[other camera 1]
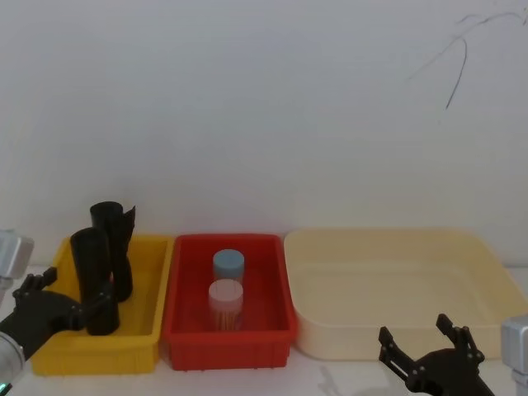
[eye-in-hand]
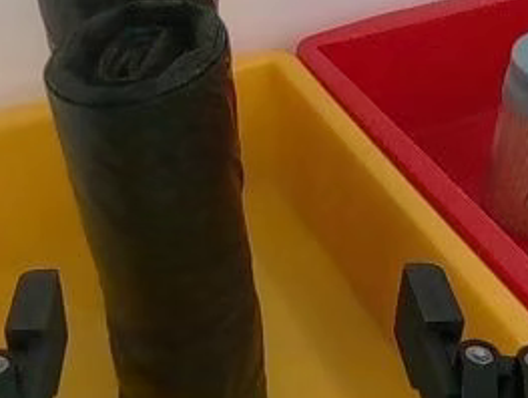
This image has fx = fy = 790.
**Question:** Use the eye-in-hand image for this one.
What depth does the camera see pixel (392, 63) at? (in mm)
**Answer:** 428

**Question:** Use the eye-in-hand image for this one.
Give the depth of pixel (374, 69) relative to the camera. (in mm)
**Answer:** 425

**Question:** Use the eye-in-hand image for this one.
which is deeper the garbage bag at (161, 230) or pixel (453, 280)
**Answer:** pixel (453, 280)

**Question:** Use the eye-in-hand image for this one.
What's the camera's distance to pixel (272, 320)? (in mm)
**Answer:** 349

